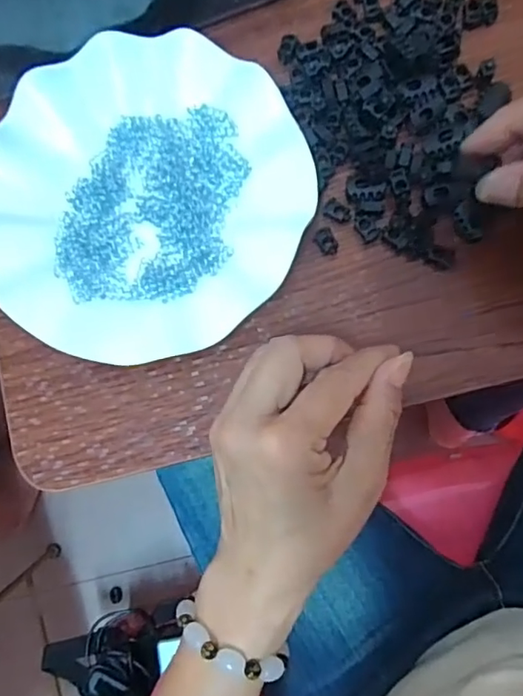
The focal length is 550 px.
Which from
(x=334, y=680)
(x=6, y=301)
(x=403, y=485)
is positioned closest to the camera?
(x=6, y=301)

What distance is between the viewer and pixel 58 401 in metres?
0.309

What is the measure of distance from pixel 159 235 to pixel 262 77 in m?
0.102

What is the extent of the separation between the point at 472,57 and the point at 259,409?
0.241 meters

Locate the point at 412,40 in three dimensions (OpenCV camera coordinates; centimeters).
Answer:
(8.4, -17.1, 32.2)

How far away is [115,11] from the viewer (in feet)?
1.016

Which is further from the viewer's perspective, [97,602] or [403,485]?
[97,602]

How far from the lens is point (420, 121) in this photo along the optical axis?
31.3 cm

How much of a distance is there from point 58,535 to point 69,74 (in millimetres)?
663

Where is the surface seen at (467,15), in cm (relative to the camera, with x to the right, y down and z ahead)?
(11.6, -18.6, 32.7)

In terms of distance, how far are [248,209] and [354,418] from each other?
0.136 meters

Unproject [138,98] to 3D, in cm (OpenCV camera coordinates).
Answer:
(-7.2, -14.4, 33.0)

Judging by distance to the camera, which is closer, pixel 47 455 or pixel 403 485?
pixel 47 455

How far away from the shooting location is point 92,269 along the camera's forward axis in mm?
310

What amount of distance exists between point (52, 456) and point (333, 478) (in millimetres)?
166

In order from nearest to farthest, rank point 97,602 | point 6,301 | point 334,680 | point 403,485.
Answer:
point 6,301
point 334,680
point 403,485
point 97,602

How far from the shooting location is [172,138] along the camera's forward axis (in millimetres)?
322

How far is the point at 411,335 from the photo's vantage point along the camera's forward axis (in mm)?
304

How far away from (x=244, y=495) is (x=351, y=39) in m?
0.265

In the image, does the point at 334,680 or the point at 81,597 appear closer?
the point at 334,680

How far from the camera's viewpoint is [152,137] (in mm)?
324

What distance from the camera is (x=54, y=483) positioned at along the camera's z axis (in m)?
0.300

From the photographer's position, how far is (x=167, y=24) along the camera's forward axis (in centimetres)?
32.9
